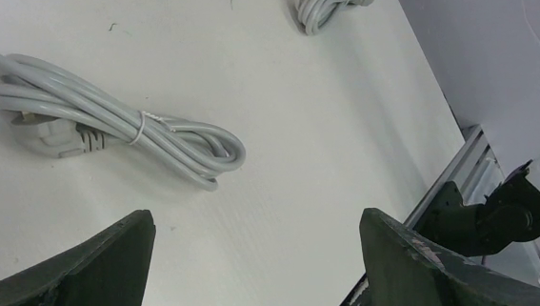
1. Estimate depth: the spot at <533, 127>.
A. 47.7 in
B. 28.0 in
B
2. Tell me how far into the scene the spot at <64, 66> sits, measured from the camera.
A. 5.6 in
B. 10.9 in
B
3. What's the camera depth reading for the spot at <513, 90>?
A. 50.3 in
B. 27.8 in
B
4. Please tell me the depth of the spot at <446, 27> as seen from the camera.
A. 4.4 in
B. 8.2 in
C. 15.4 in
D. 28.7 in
D
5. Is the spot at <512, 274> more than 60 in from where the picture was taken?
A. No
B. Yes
A
